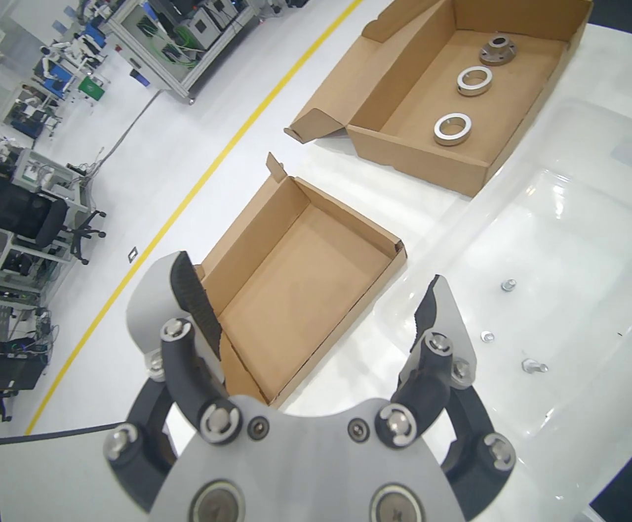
**Question:** what depth is the flanged hub at (x=498, y=50) at
**Answer:** About 0.334 metres

**Question:** Pick the nearer of the spot at (x=369, y=35) and the spot at (x=424, y=190).
**Answer:** The spot at (x=424, y=190)

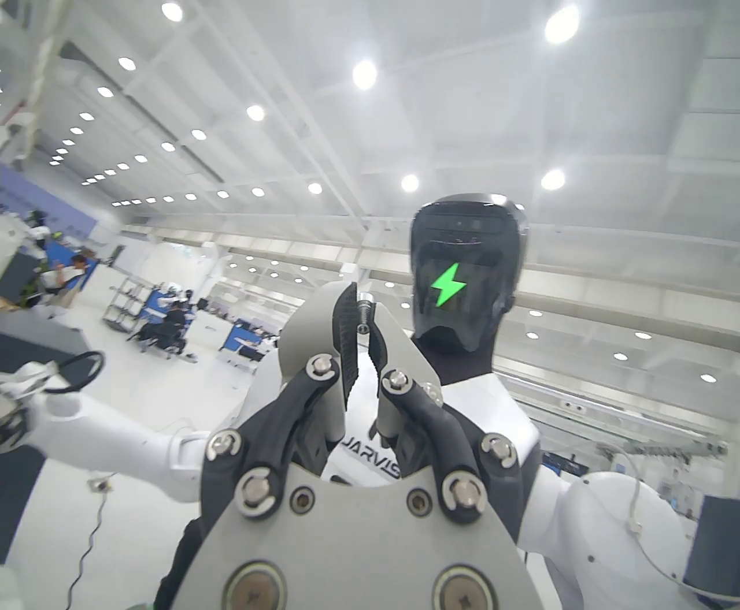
**Question:** what depth is the small silver bolt at (x=362, y=312) at
**Answer:** About 0.127 metres

**Question:** Pick the nearer of the spot at (x=402, y=228) and the spot at (x=178, y=18).
**Answer:** The spot at (x=178, y=18)

